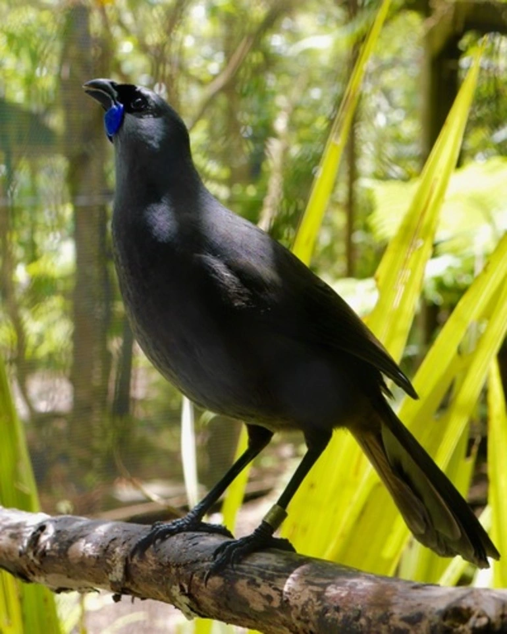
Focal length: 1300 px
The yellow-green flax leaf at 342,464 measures 69 millimetres across.
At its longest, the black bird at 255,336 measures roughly 375 millimetres.
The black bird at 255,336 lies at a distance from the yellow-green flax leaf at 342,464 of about 152 millimetres.
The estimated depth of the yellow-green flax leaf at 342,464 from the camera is 870 millimetres.
